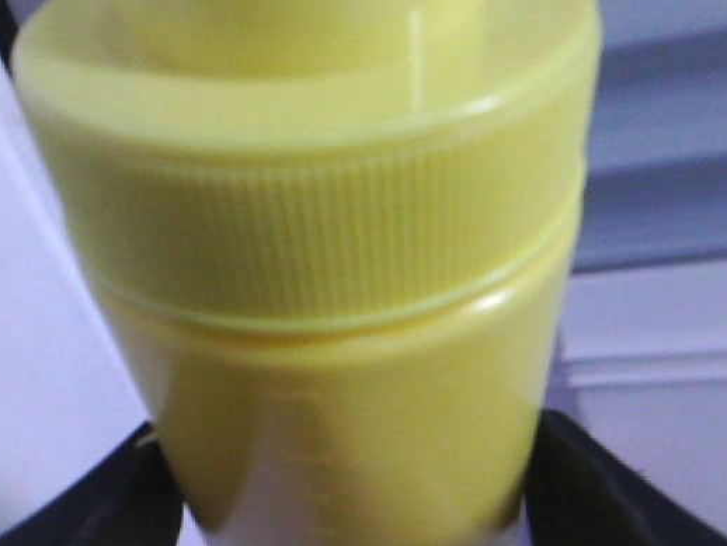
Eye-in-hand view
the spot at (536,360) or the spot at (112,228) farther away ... The spot at (536,360)
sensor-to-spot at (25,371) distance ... 12.3in
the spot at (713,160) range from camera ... 34.5in
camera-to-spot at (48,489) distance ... 12.3in
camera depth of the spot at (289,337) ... 2.8in
